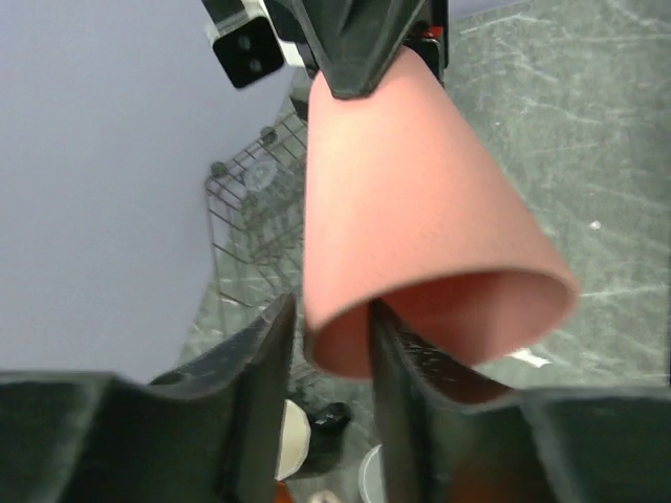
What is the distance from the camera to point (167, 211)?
723 millimetres

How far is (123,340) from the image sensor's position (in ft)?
2.204

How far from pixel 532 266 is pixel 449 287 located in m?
0.068

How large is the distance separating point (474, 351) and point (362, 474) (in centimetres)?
32.6

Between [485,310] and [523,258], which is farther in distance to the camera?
[485,310]

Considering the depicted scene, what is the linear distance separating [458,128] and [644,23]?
63.3 centimetres

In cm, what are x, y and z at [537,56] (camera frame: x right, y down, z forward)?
(31.5, -30.7, 62.9)

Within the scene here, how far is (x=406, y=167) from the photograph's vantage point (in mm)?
124

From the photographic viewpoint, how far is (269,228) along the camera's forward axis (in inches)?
30.45

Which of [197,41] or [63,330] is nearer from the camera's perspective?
[63,330]

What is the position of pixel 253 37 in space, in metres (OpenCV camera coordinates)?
(-0.053, -0.143, 0.268)

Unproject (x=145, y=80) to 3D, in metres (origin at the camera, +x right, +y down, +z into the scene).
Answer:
(-0.312, -0.287, 0.671)

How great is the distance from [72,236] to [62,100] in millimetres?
193

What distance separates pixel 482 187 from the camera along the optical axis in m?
0.119

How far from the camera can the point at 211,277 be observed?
80.6 centimetres

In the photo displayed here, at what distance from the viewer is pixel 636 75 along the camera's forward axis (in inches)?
21.06

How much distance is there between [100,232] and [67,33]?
0.284m

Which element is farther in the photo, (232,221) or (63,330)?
(232,221)

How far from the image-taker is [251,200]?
840 millimetres

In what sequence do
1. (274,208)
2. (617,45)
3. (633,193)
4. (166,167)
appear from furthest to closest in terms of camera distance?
(274,208) → (166,167) → (617,45) → (633,193)

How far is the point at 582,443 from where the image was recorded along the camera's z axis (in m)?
0.034

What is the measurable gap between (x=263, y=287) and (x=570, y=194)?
48.7 centimetres

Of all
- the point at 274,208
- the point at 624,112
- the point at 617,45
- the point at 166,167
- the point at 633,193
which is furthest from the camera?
the point at 274,208
